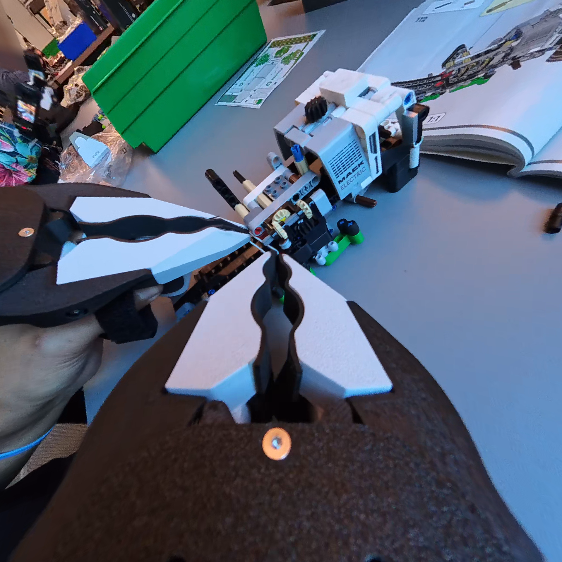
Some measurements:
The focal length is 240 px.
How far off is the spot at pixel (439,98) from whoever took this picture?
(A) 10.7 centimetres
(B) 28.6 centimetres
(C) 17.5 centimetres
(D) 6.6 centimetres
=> C
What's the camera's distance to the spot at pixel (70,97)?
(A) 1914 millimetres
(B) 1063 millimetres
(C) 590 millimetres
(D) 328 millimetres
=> B
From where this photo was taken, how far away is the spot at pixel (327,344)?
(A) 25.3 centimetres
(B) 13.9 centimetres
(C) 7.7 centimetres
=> C
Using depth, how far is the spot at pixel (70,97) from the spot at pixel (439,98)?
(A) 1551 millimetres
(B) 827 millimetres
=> A
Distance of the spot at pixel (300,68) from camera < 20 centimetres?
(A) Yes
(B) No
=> B
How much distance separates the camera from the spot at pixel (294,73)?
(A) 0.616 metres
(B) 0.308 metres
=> B
